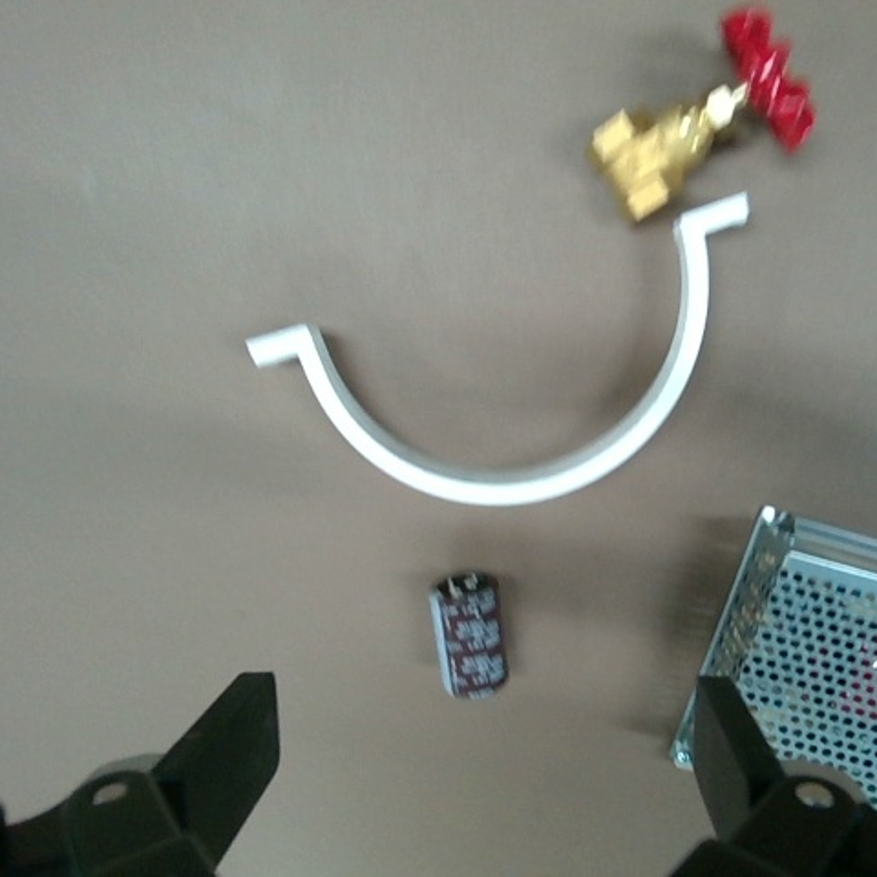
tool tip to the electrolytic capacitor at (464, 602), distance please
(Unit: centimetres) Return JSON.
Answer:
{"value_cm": 13.2}
